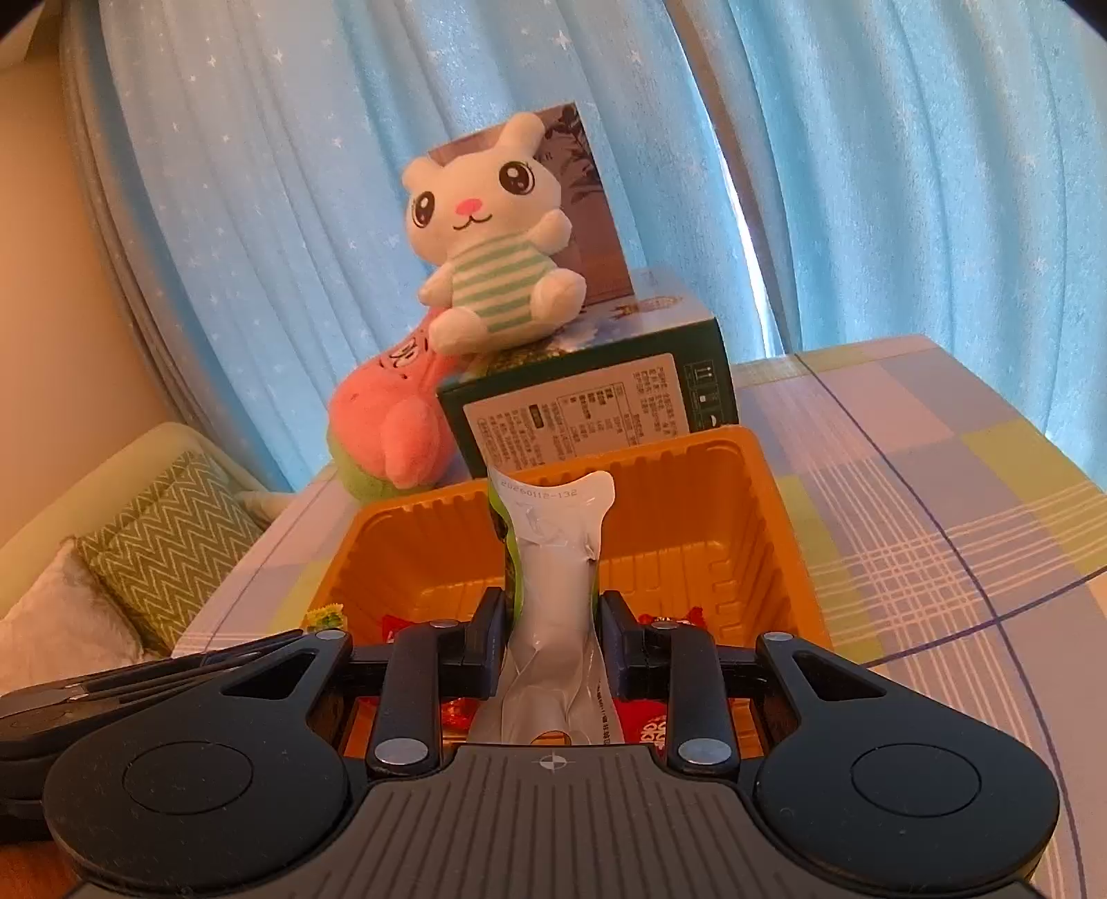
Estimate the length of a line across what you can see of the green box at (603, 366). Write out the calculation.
True span ≈ 19.9 cm
Endpoints: (441, 404), (722, 339)
Span in the image = sqrt((722 - 441)^2 + (404 - 339)^2) = 288 px
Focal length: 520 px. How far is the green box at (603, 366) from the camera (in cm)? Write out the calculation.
Depth = focal length * true span / span in the image = 520 * 19.9 / 288 = 35.9 cm
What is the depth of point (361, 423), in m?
0.452
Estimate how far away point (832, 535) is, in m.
0.293
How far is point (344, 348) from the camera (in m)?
0.890
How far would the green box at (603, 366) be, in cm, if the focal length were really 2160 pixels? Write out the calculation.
Depth = focal length * true span / span in the image = 2160 * 19.9 / 288 = 149.2 cm
